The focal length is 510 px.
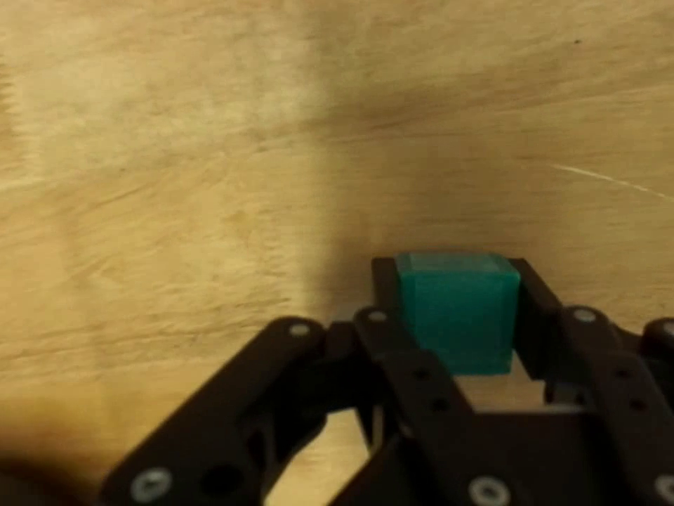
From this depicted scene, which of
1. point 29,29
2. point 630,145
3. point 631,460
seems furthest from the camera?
point 29,29

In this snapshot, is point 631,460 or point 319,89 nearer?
point 631,460

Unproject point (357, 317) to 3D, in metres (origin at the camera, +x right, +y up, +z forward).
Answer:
(0.005, -0.016, 0.126)

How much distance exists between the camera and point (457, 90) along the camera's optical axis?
0.549ft

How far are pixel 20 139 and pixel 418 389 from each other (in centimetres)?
18.1

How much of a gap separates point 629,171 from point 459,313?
0.08 metres

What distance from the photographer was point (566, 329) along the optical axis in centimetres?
11.9

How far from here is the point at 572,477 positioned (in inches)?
3.08

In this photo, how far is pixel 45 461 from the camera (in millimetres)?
232

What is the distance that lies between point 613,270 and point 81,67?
0.20m

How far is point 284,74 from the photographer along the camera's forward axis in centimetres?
17.5

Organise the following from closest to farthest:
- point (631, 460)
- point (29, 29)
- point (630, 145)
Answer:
point (631, 460)
point (630, 145)
point (29, 29)

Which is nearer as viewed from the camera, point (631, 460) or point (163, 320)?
point (631, 460)

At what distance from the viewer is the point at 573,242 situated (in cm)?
17.2

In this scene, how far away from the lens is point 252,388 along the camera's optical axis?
9.8cm

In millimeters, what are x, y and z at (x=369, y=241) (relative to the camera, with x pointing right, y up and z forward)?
(12, 4, 184)

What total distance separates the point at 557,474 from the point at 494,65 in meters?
0.13

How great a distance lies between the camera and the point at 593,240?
170 millimetres

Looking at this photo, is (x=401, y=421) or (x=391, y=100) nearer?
(x=401, y=421)

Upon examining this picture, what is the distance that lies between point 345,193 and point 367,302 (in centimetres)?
4.1

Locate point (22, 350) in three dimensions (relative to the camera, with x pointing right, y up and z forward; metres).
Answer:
(-0.129, -0.040, 0.219)

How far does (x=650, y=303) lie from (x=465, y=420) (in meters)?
0.13

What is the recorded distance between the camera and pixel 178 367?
0.682ft
